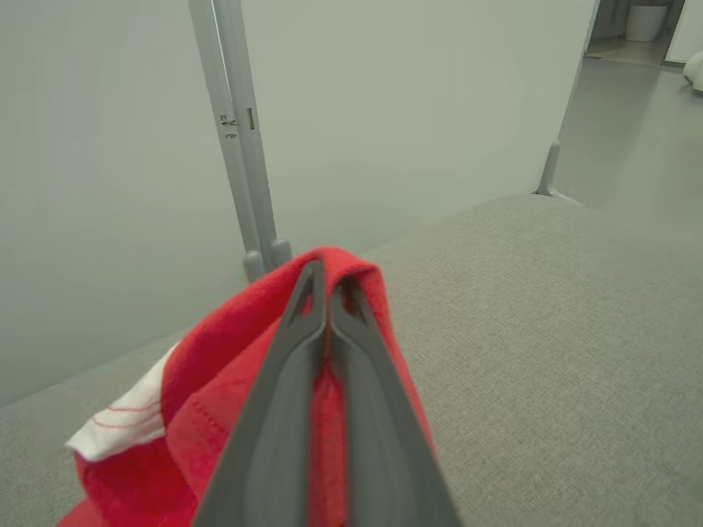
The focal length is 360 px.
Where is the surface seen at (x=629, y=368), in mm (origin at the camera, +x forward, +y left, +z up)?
(307, -225, -85)

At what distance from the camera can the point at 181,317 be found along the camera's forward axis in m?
0.63

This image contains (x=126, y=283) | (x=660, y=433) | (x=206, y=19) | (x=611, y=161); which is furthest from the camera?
(x=611, y=161)

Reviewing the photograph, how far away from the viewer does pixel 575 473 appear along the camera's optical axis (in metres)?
0.24

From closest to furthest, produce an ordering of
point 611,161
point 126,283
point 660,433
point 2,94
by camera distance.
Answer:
point 660,433, point 2,94, point 126,283, point 611,161

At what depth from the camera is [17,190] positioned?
1.288ft

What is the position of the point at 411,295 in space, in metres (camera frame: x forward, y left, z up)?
(0.378, -0.061, -0.033)

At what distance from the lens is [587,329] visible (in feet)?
1.12

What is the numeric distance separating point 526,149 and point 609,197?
542 millimetres

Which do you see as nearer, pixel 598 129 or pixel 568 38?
pixel 568 38

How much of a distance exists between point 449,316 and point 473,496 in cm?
15.5

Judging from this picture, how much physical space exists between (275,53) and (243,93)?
0.251 ft

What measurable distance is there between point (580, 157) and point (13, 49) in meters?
1.92

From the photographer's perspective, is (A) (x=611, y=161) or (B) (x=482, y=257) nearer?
(B) (x=482, y=257)

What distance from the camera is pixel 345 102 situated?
2.029 ft

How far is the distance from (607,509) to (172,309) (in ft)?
2.02

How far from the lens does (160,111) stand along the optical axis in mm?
449

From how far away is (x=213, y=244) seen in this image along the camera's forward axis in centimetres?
59.6

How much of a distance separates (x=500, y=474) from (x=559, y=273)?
0.25 metres

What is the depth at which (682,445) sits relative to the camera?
257mm

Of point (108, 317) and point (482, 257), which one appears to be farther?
point (108, 317)

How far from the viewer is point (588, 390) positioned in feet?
0.95

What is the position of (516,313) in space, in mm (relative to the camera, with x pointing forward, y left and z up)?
(353, -155, -47)
